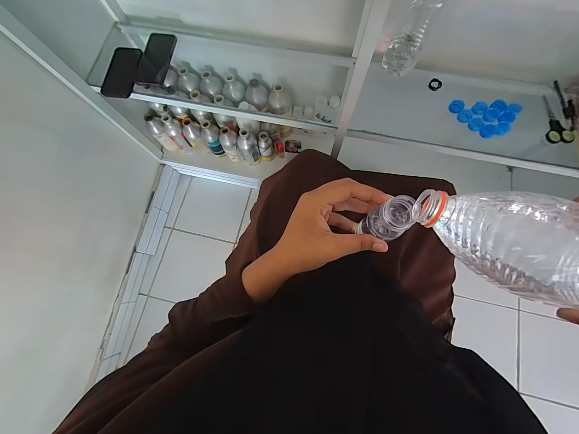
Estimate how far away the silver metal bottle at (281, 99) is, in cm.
86.6
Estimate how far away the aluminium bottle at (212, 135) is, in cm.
94.3
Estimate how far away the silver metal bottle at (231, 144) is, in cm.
94.2
